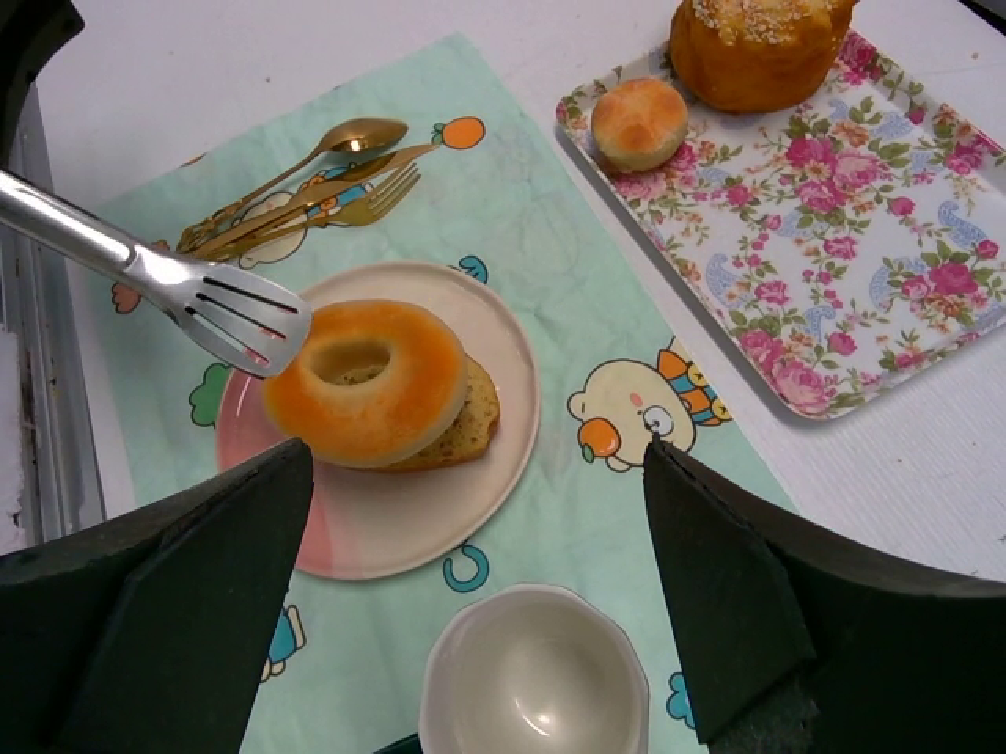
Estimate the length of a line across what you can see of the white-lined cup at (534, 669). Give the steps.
Real span ≈ 7.7 cm
Edge pixels: (426, 669), (643, 669)
Apparent span = 643 - 426 = 217 px
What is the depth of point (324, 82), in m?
0.523
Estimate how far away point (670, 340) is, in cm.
37.7
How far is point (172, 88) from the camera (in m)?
0.557
